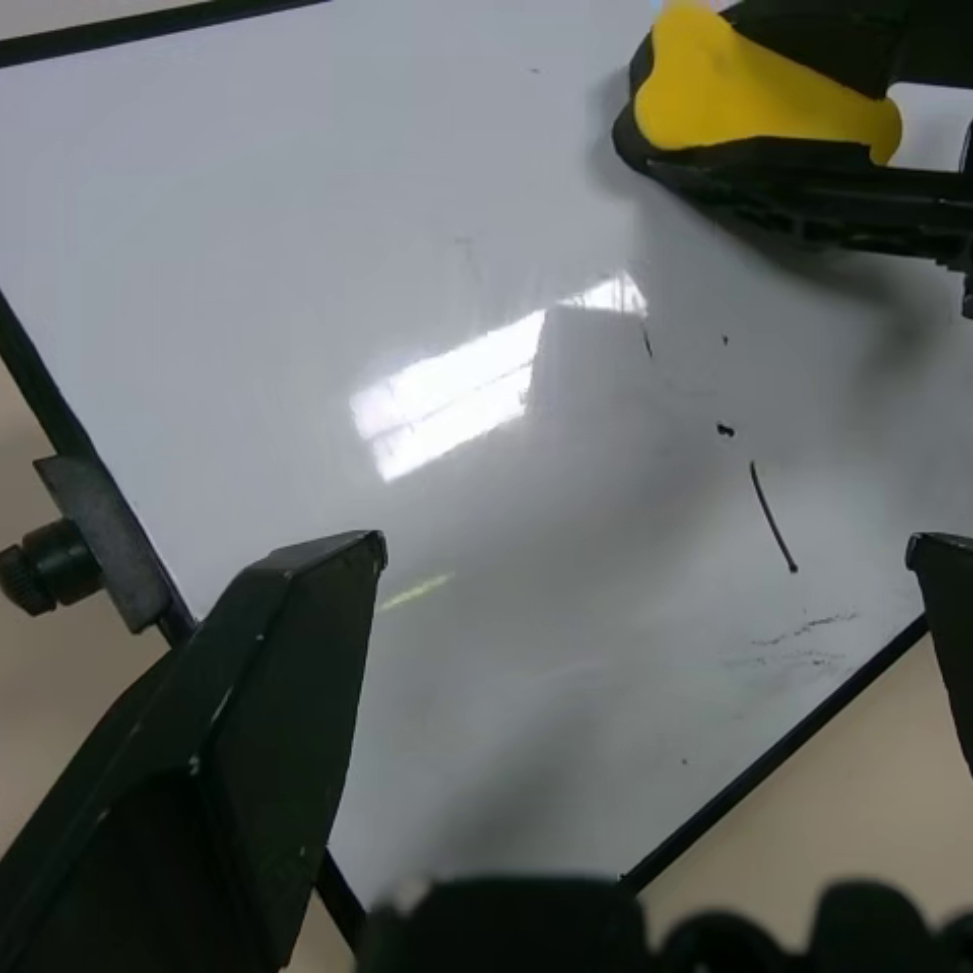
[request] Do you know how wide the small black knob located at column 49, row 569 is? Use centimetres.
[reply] 1.2 cm
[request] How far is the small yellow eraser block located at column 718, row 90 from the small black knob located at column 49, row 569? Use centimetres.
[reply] 16.0 cm
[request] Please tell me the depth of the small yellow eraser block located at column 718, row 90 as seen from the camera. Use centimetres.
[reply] 17.9 cm
